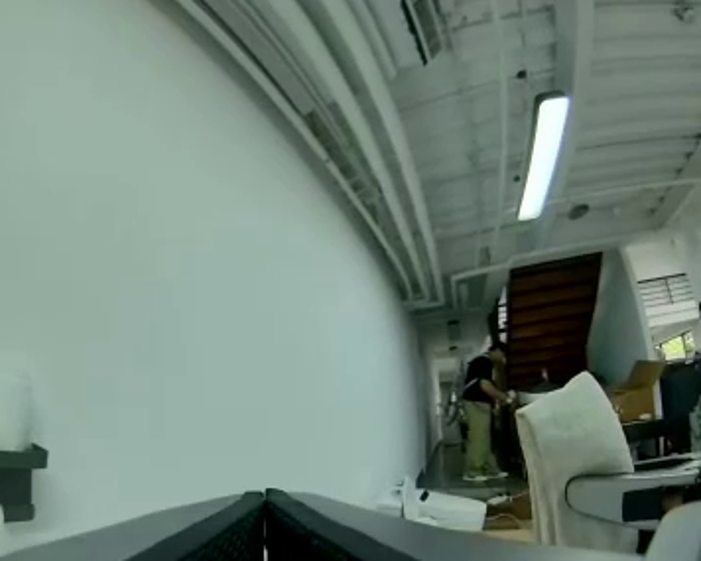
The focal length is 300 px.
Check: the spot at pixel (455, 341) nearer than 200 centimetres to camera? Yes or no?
no
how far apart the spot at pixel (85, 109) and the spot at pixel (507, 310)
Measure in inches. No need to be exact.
About 181 inches.
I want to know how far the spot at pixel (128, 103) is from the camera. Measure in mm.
548 millimetres.
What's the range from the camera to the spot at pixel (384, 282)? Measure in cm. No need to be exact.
Close to 293 centimetres.
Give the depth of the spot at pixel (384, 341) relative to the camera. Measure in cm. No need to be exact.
Looks like 244 centimetres.
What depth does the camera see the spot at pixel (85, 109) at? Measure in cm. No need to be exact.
43 centimetres, roughly.
